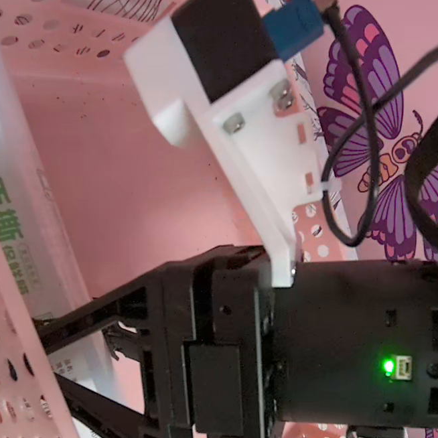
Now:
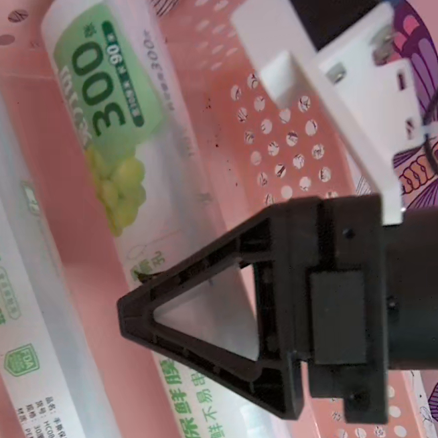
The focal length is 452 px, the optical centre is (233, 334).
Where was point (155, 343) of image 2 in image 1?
moved
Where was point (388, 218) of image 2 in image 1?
moved
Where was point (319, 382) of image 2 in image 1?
moved
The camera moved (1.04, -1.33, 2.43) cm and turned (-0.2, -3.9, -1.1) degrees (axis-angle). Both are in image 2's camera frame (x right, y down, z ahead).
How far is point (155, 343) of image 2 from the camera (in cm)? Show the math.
Same point in image 1: it moved, so can't triangulate
Depth by eye: about 18.0 cm
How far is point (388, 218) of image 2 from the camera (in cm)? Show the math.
Same point in image 1: it moved, so can't triangulate
Depth by eye: about 14.6 cm
